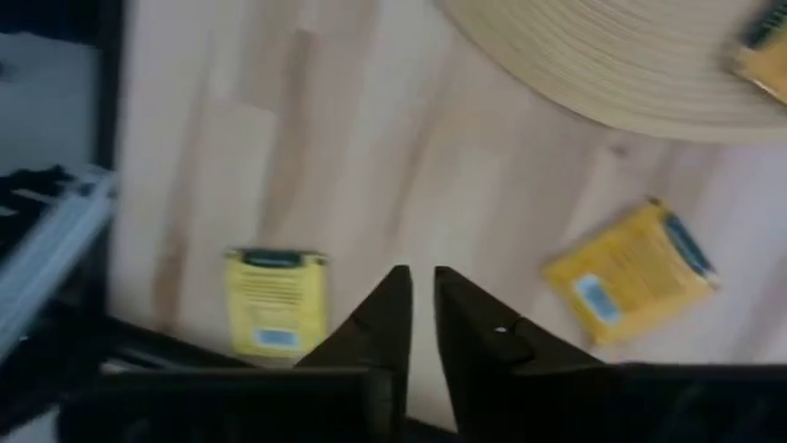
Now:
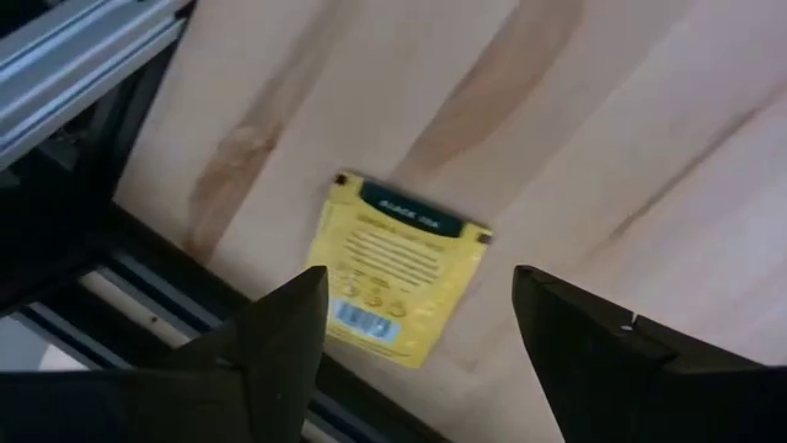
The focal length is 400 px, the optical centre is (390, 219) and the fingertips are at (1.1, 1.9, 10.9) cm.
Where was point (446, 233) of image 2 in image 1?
[297, 265]
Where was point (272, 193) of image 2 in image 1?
[195, 278]
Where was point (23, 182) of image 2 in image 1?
[56, 322]
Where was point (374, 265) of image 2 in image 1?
[266, 300]
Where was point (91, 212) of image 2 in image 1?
[95, 326]
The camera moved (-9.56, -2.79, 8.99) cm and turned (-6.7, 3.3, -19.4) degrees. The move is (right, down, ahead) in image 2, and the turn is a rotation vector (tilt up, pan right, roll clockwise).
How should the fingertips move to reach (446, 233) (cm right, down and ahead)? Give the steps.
Same point in image 1: (297, 265)
Lens distortion: small
Corrected for the turn = (297, 265) rotated by (6.7, -3.3, 19.4) degrees = (271, 181)
Parallax in x = 271 - 446 = -175 px
Pixels from centre = 271 - 390 = -119 px
Depth = (focal length × move right - pixels from centre × move ahead) / parallax = (400 × (-9.56) - (-119) × 8.99) / (-175) = (-3824 - (-1069.81)) / (-175) = -2754.19 / (-175) = 15.7 cm
Right of the camera = (x - centre x) × depth / focal length = (446 - 390) × 15.7 / 400 = 2.2 cm
Down from the camera = (y - centre y) × depth / focal length = (233 - 219) × 15.7 / 400 = 0.5 cm
Offset = (right, down, depth) - fingertips = (2.2, 0.5, 15.7) - (1.1, 1.9, 10.9) = (1.1, -1.4, 4.8) cm
Would closing now pinch that exact spot? no
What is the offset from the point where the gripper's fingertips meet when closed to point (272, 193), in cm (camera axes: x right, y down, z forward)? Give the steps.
Same point in image 1: (195, 278)
Lens distortion: small
Corrected for the turn = (195, 278) rotated by (6.7, -3.3, 19.4) degrees = (165, 159)
Parallax in x = 165 - 272 = -107 px
Pixels from centre = 165 - 390 = -225 px
Depth = (focal length × move right - pixels from centre × move ahead) / parallax = (400 × (-9.56) - (-225) × 8.99) / (-107) = (-3824 - (-2022.75)) / (-107) = -1801.25 / (-107) = 16.8 cm
Right of the camera = (x - centre x) × depth / focal length = (272 - 390) × 16.8 / 400 = -5.0 cm
Down from the camera = (y - centre y) × depth / focal length = (193 - 219) × 16.8 / 400 = -1.1 cm
Offset = (right, down, depth) - fingertips = (-5.0, -1.1, 16.8) - (1.1, 1.9, 10.9) = (-6.1, -3.0, 5.9) cm
Would closing now pinch that exact spot? no
